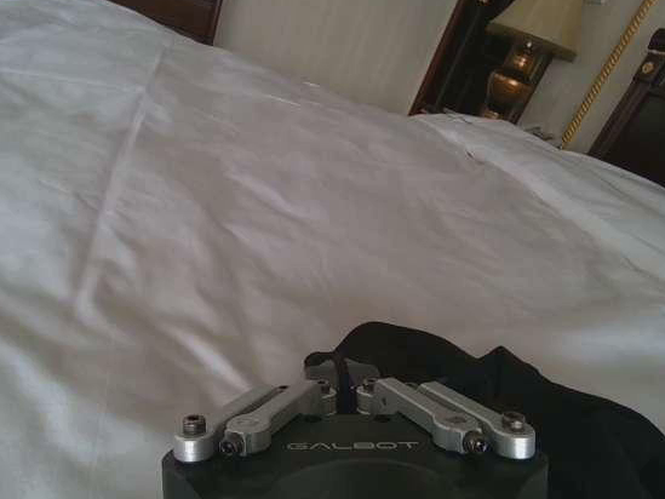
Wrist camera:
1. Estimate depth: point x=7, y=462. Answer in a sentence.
The depth of point x=7, y=462 is 6.3 inches.
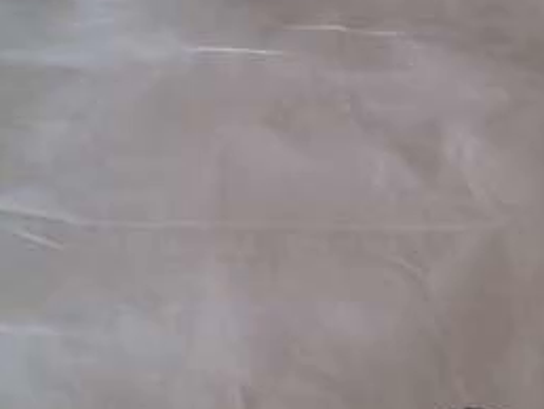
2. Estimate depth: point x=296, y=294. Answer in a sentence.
The depth of point x=296, y=294 is 17.0 inches.
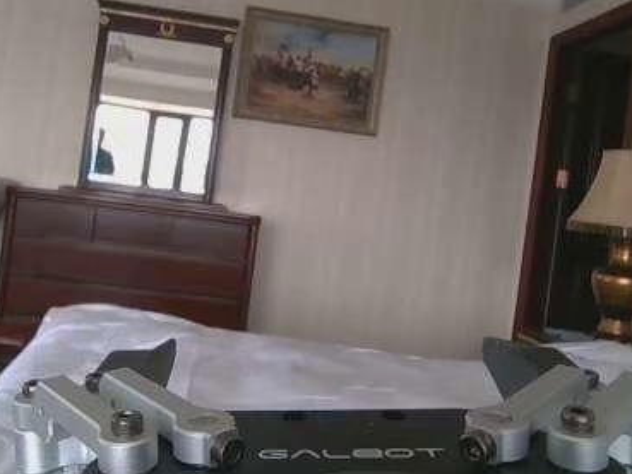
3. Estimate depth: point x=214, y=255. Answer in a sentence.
The depth of point x=214, y=255 is 124.7 inches.
